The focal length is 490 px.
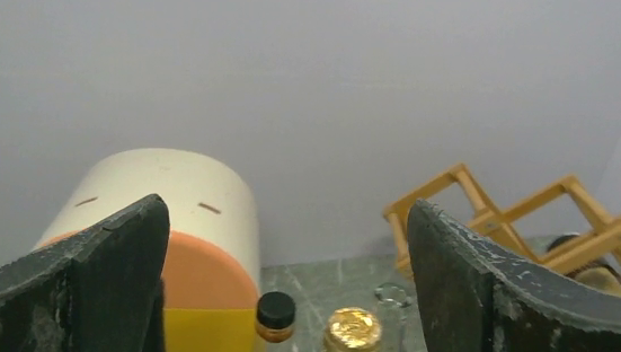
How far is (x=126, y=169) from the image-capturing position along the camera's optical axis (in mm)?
504

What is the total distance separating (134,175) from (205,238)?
0.12 m

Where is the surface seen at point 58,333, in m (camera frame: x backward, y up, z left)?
(-0.084, -0.027, 0.043)

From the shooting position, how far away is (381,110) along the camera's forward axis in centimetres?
70.4

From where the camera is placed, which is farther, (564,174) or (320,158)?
(564,174)

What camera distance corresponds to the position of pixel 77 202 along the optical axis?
18.29 inches

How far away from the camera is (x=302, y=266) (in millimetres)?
790

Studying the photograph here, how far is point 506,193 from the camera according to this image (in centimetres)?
86.3

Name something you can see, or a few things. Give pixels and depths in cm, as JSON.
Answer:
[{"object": "black cap", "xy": [277, 309], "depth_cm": 34.7}]

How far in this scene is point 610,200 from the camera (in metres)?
0.92

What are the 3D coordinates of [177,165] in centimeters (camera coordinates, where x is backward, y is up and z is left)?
(-52.2, 1.2, 14.3)

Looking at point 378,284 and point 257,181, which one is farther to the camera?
point 378,284

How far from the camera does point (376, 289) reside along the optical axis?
30.08 inches

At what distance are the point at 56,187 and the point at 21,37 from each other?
19.2 centimetres

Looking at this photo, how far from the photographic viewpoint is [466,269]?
97 millimetres

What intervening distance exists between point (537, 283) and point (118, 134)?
23.55 inches

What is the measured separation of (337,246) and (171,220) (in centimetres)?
41.8

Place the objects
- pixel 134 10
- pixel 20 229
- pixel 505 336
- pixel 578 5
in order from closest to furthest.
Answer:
1. pixel 505 336
2. pixel 134 10
3. pixel 20 229
4. pixel 578 5
